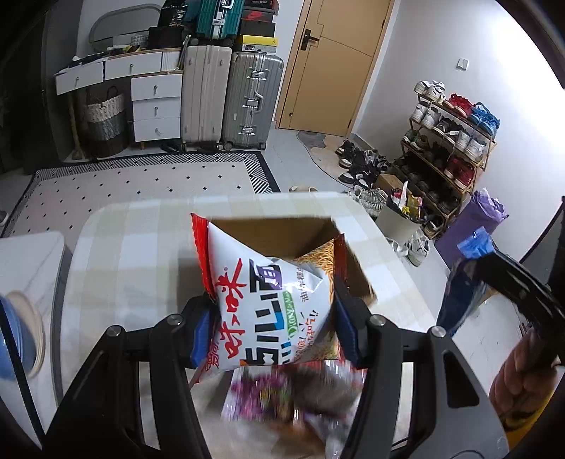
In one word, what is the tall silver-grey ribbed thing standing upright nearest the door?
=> Suitcase
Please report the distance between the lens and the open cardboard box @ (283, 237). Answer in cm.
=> The camera is 43.4 centimetres from the open cardboard box @ (283, 237).
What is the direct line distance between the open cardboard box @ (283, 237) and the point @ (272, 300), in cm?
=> Around 34.8 centimetres.
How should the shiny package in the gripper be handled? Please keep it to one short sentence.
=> Grip it gently so the wrapper doesn't tear or its contents get crushed.
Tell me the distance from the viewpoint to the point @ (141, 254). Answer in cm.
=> I'd say 39.0 centimetres.
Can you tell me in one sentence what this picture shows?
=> A black gripper holds a colorful crinkly package above an open box on a table, in a room with luggage, drawers and footwear in the background.
